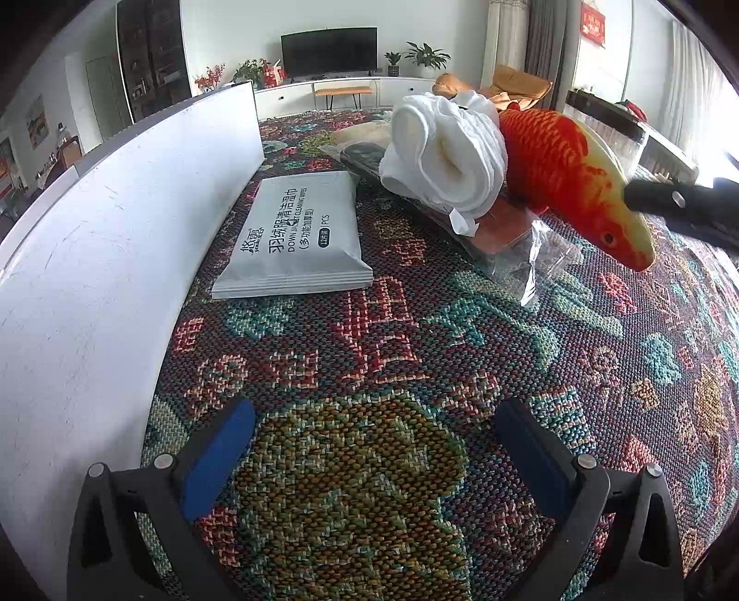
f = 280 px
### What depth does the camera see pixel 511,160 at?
17.1 centimetres

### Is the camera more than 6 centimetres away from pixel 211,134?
yes

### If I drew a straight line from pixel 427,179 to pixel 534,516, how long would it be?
17.1 centimetres

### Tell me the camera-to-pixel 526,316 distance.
14.1 centimetres

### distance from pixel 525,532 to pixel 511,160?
22.7 centimetres

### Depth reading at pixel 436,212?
16.8 centimetres

